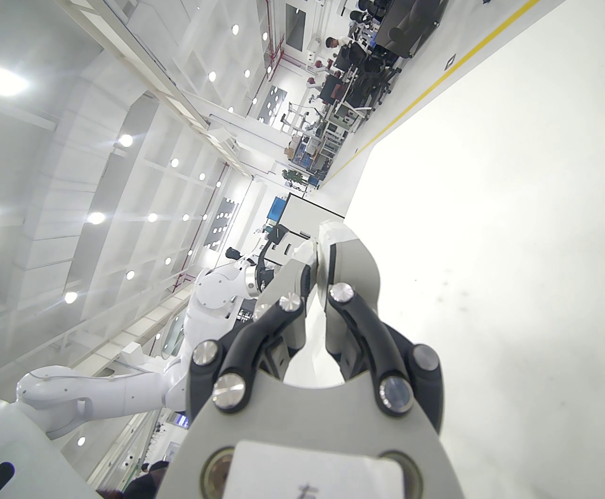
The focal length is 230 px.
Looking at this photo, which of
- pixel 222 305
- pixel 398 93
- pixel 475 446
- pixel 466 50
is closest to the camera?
pixel 475 446

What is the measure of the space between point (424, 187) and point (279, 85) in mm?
6851

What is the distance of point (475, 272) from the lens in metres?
0.209

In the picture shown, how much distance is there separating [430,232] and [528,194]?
0.117 metres

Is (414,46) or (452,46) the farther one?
(414,46)

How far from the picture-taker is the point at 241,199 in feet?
20.959

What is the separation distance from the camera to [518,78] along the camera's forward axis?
0.738ft

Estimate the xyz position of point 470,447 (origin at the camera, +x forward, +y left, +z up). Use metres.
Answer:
(0.160, -0.125, -0.147)

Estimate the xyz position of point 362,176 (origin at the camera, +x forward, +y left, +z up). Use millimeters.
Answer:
(681, -186, 221)

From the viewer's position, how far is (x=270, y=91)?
5.716 m

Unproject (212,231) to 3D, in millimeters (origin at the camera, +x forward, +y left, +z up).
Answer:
(6456, 2548, 524)

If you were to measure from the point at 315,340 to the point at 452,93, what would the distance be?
571mm

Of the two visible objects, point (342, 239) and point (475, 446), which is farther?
point (475, 446)

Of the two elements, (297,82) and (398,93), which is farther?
(297,82)

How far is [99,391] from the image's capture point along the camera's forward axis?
0.477 meters

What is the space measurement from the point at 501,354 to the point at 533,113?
0.226 m

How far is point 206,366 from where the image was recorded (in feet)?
0.227

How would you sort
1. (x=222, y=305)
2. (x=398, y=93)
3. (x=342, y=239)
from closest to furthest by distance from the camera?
(x=342, y=239)
(x=222, y=305)
(x=398, y=93)

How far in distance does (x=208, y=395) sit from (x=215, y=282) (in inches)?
17.18

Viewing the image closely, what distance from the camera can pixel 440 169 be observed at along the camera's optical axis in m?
0.317

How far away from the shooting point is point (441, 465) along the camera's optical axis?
0.045 metres

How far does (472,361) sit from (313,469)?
0.202 metres

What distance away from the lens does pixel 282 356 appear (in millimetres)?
85
